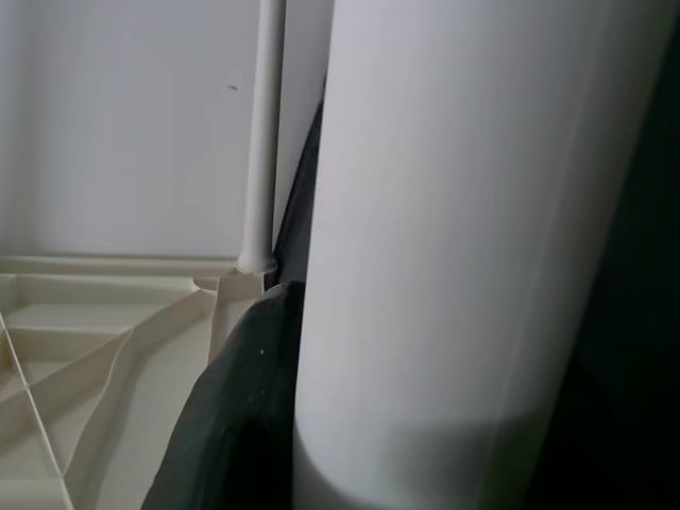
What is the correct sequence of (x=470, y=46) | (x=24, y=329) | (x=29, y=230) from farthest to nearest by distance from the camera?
1. (x=29, y=230)
2. (x=24, y=329)
3. (x=470, y=46)

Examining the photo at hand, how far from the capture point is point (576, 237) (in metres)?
0.062

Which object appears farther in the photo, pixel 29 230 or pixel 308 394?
pixel 29 230

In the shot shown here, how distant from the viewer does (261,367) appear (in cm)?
6.2

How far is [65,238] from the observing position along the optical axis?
0.487m

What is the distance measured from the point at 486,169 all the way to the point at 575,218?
0.016 meters

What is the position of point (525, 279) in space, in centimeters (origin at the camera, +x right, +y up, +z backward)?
(2.7, -0.4, -6.1)

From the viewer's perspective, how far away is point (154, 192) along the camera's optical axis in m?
0.491

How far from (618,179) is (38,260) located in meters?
0.528

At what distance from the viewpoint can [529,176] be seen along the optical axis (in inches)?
2.29

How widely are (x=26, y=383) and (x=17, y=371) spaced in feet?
0.048

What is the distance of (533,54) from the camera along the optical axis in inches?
2.10

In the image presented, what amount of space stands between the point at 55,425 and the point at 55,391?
30mm

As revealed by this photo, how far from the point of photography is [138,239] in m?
0.498

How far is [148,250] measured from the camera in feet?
1.641

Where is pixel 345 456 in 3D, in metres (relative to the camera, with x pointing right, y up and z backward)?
(0.001, -0.027, -0.057)

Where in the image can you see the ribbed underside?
(97,352)

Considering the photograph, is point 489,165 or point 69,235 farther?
point 69,235
